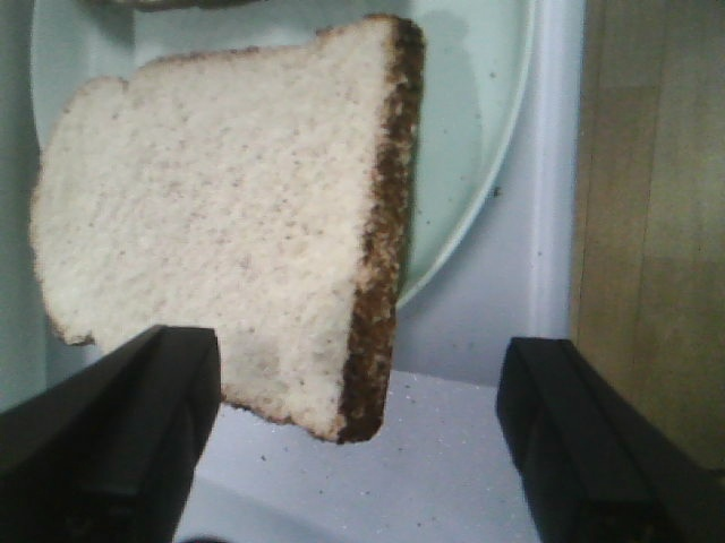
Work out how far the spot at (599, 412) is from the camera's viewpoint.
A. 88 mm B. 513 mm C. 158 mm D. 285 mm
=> A.
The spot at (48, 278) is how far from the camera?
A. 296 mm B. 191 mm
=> B.
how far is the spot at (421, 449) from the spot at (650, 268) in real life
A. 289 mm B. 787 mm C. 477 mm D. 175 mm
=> B.
